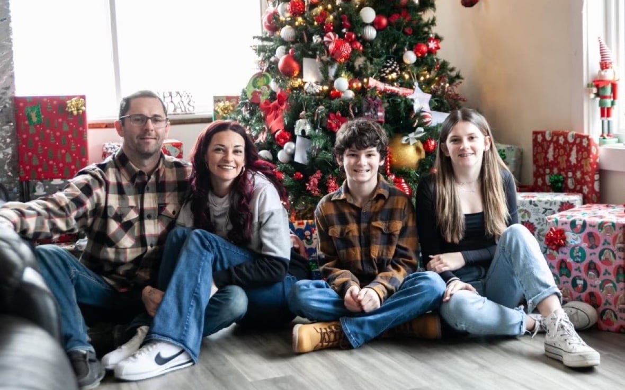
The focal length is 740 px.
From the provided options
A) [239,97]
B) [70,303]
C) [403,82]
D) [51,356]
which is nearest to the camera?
[51,356]

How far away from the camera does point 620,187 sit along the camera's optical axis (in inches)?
125

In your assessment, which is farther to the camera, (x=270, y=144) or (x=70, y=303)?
(x=270, y=144)

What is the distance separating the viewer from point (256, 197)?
101 inches

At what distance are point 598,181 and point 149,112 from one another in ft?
6.44

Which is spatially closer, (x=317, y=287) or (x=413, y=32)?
(x=317, y=287)

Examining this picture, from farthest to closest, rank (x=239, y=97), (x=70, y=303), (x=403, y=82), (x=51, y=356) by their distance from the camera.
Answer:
(x=239, y=97), (x=403, y=82), (x=70, y=303), (x=51, y=356)

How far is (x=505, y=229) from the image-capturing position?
8.40 feet

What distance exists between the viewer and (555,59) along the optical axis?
11.7 feet

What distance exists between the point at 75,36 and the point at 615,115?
3.48m

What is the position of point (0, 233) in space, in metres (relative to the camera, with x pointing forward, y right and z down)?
(1.41, -0.59, 0.07)

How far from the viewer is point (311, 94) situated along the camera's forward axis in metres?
3.64

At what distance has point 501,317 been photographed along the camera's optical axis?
2.46 meters

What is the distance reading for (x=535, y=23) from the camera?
3709mm

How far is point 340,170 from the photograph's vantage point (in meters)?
3.41

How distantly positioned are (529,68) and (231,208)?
199 centimetres

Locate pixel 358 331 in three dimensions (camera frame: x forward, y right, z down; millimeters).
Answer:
(2492, 154, 458)

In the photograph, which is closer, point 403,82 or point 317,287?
point 317,287

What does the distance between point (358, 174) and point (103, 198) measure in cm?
88

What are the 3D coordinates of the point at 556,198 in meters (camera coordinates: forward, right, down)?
(3.12, 1.03, 0.02)

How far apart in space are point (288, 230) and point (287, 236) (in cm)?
2

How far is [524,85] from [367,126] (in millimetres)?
1577

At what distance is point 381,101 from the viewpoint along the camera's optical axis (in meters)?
3.54
